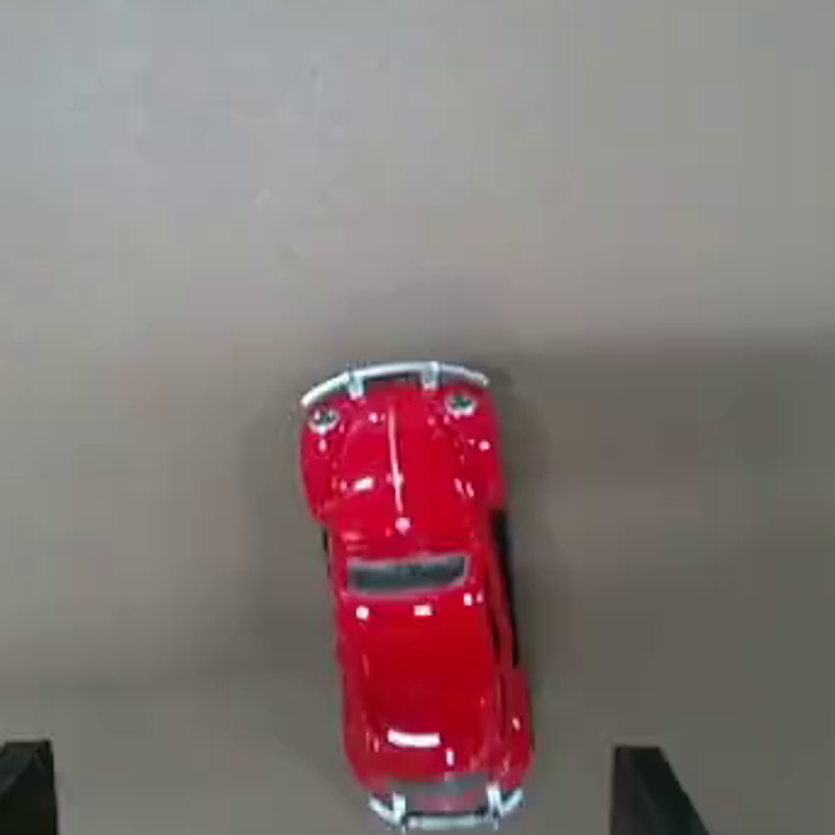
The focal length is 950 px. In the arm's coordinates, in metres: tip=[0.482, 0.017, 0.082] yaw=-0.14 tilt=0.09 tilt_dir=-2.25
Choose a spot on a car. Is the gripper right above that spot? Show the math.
Car: pixel (413, 592)
Where the gripper would land: (366, 642)
Error right in the picture: about 0.010 m
Error up in the picture: about 0.012 m
Picture right, in the arm's axes = (cos(yaw), sin(yaw)) = (cos(-0.14), sin(-0.14)) = (0.990, -0.140)
Picture up, in the arm's axes = (-sin(yaw), cos(yaw)) = (0.140, 0.990)
Move = error right * picture right + error up * picture up = 0.010 * (0.990, -0.140) + 0.012 * (0.140, 0.990) = (0.012, 0.010) m
Target = tip + move = (0.482, 0.017) + (0.012, 0.010) = (0.494, 0.027) m
Length of the move = sqrt(0.012^2 + 0.010^2) = 0.016 m
Lined up (within 0.02 m)? 0.016 < 0.02, so yes
